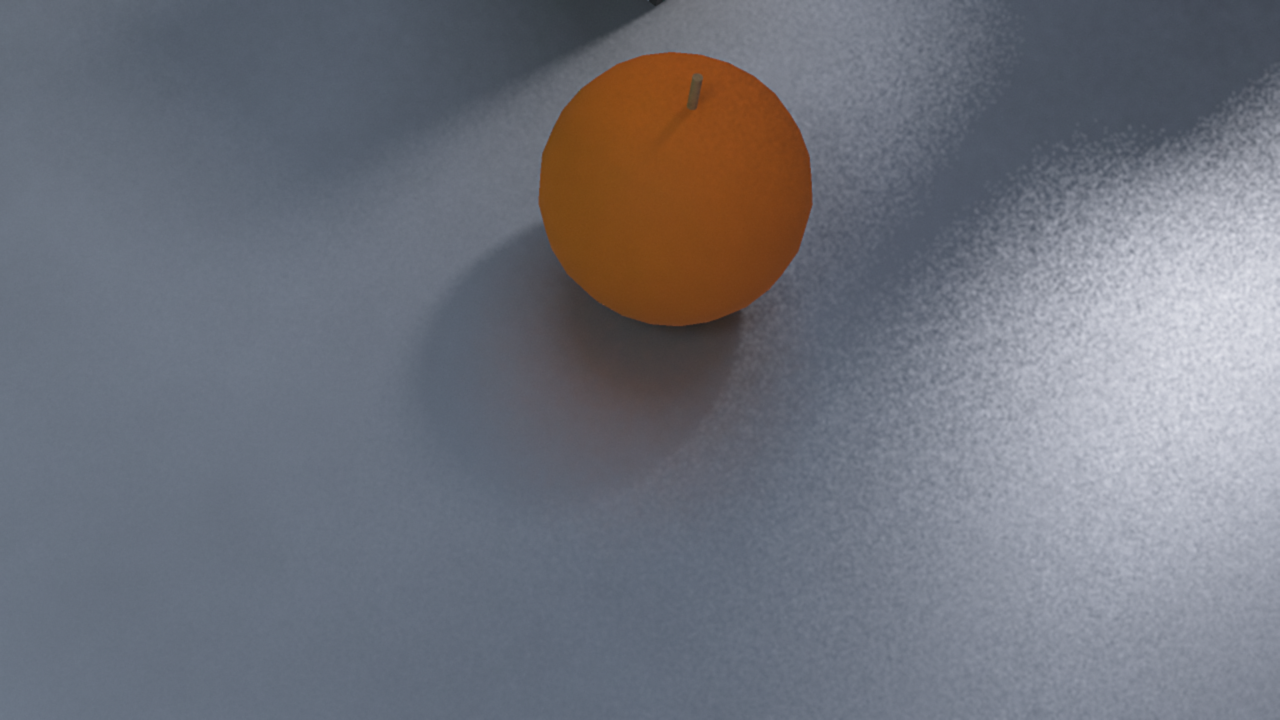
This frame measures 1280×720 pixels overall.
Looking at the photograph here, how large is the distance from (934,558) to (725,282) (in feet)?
0.28

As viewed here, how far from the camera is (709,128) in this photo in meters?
0.40

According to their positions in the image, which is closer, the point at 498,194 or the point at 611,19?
the point at 498,194

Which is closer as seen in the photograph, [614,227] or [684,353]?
[614,227]

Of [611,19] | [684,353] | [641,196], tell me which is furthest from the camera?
[611,19]

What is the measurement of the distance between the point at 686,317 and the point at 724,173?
4.0 centimetres

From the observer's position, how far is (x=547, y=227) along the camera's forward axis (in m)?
0.42

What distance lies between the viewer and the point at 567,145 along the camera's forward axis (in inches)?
16.22

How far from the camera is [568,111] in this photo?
1.380 ft

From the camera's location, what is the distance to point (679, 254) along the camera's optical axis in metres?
0.40

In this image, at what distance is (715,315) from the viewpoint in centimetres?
42.5

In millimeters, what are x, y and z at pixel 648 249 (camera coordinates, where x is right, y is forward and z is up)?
(2, 403, 26)

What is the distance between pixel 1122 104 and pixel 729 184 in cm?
16.7

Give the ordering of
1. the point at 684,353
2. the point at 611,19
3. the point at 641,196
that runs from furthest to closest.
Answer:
the point at 611,19
the point at 684,353
the point at 641,196

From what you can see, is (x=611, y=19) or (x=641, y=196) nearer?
(x=641, y=196)

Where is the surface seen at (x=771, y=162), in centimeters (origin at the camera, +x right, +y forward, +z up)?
(3.1, 40.7, 4.7)

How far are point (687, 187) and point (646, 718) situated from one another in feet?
0.40

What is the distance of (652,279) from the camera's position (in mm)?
408

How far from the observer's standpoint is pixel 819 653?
0.40m

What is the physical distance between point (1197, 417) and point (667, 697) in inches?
6.48

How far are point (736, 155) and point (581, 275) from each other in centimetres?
4.9

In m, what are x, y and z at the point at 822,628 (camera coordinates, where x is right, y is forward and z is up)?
(0.043, 0.406, -0.064)

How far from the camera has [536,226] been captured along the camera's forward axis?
18.16 inches
